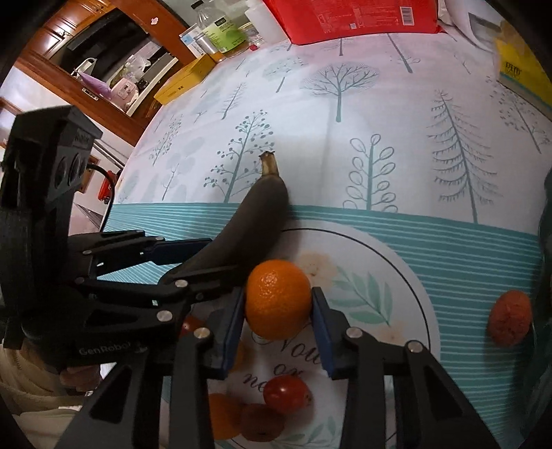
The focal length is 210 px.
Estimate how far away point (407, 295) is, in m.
0.104
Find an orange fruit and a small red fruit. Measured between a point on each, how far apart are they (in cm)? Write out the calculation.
Orange fruit: at (278, 304), depth ≈ 9.7 cm
Small red fruit: at (286, 393), depth ≈ 9.7 cm
Offset in the image plane ≈ 5.8 cm
Depth offset = 9.7 - 9.7 = 0.0 cm
Distance = √(offset in the image plane² + depth offset²) = √(5.8² + 0.0²) = 5.8 cm
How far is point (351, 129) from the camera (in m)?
0.156
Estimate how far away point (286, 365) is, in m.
0.123
